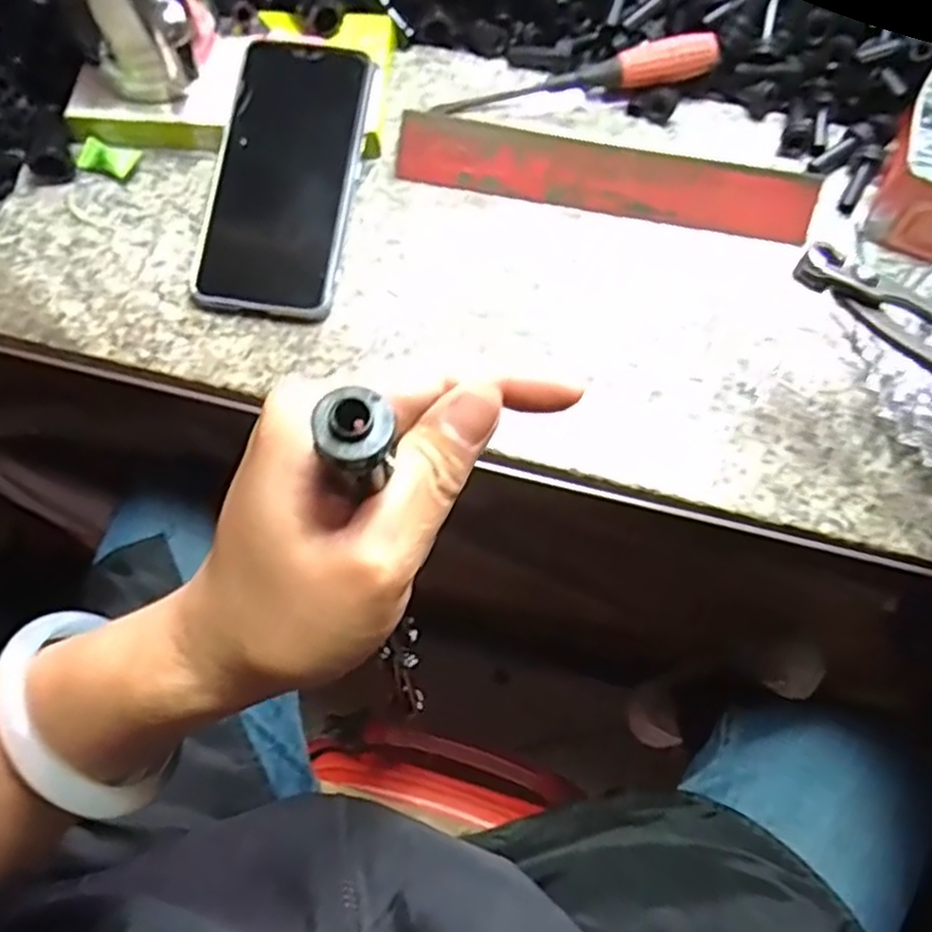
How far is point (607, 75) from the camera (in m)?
0.43
